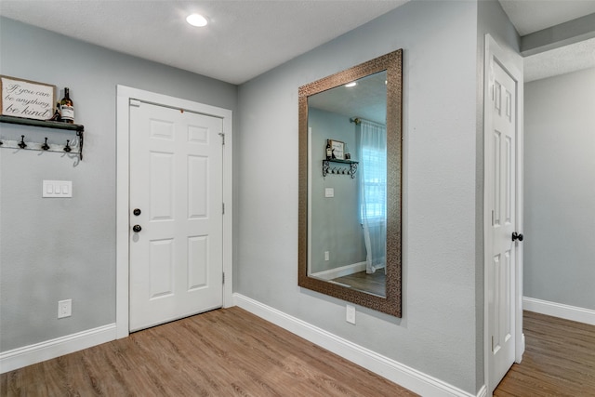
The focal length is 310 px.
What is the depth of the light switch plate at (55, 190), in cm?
232.4
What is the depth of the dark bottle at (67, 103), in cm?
230.3
